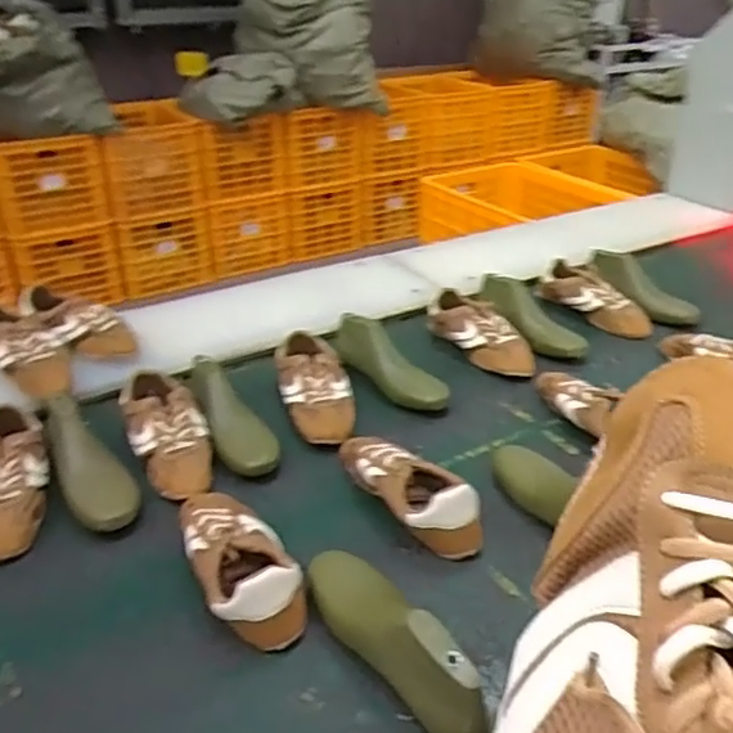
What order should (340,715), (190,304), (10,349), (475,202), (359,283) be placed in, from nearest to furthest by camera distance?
(340,715) < (10,349) < (190,304) < (359,283) < (475,202)

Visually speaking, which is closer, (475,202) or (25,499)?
(25,499)

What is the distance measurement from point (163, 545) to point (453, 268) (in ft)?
3.310

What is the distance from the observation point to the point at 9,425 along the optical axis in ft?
3.591

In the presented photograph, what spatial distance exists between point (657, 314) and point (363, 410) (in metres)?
0.654

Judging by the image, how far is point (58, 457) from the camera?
102.9cm

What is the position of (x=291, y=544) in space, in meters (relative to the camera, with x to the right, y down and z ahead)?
(-0.095, 0.224, 0.932)

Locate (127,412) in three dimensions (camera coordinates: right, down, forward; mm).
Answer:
(-354, 68, 1098)

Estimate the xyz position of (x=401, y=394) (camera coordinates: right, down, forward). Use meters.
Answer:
(0.059, 0.046, 1.246)

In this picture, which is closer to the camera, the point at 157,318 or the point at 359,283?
the point at 157,318

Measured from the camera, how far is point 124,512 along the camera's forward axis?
961 millimetres

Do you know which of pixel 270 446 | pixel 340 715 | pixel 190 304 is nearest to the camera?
pixel 340 715

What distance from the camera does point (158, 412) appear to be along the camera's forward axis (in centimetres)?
110.3

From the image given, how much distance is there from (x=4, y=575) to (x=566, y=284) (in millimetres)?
1157

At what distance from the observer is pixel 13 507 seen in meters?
0.931

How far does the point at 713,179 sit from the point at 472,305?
3.573 feet

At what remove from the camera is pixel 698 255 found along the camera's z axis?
1.861m

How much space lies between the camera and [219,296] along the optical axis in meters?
1.389

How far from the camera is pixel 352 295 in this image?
1.512 m

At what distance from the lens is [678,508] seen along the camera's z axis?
0.252m

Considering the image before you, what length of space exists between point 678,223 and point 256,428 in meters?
1.433

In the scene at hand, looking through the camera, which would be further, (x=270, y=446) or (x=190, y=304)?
(x=190, y=304)

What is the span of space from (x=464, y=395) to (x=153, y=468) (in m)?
0.540
